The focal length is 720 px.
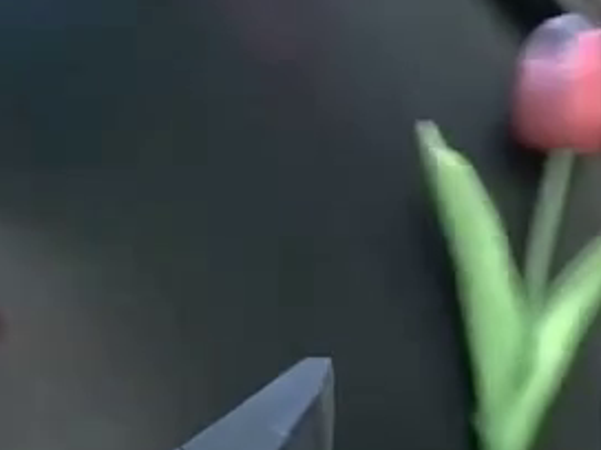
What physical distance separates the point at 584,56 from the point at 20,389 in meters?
0.200

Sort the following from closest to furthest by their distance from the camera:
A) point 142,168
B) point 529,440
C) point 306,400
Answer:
1. point 306,400
2. point 529,440
3. point 142,168

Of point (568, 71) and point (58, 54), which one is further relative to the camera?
point (58, 54)

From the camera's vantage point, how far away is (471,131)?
9.90 inches

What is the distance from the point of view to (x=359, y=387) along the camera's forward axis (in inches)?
8.64

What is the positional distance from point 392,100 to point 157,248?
0.095 metres

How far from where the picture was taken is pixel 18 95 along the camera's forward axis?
0.844 feet

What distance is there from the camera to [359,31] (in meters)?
0.267

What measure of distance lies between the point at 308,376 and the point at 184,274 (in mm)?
143

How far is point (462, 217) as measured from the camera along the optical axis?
0.213 meters

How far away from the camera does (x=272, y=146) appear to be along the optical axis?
250 mm

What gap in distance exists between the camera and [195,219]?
0.790ft

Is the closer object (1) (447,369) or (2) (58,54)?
(1) (447,369)

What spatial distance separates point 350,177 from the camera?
0.805 feet

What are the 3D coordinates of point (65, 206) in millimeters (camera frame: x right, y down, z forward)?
(-73, -5, 243)

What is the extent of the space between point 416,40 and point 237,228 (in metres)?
0.097

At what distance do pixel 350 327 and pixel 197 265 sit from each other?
0.171ft

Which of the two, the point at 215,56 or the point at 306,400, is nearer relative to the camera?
the point at 306,400

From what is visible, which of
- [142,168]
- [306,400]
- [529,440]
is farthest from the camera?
[142,168]

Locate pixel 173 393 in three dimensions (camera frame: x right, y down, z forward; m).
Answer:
(-0.037, 0.051, 0.220)

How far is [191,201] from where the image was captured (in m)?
0.243

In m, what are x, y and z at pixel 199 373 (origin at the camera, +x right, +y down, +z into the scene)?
(-0.030, 0.045, 0.222)

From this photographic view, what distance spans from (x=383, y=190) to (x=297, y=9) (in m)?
0.077
